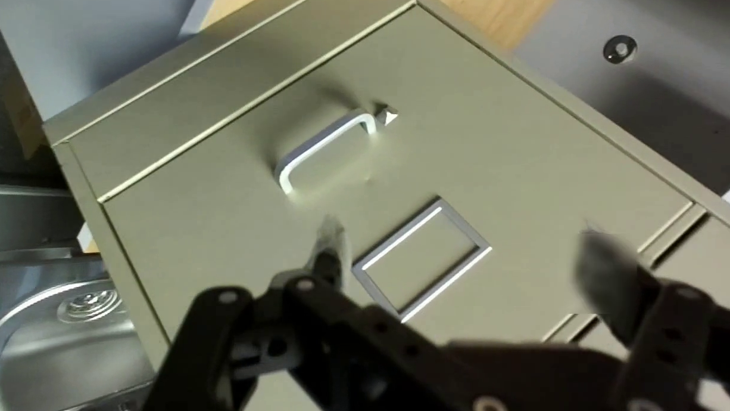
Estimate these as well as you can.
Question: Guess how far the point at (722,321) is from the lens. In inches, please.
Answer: 4.3 in

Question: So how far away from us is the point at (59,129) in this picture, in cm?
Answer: 42.1 cm

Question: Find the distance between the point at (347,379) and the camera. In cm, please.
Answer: 9.8 cm

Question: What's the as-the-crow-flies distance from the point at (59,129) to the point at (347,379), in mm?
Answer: 445 mm

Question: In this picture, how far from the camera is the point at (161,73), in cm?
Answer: 44.5 cm

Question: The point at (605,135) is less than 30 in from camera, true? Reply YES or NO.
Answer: YES

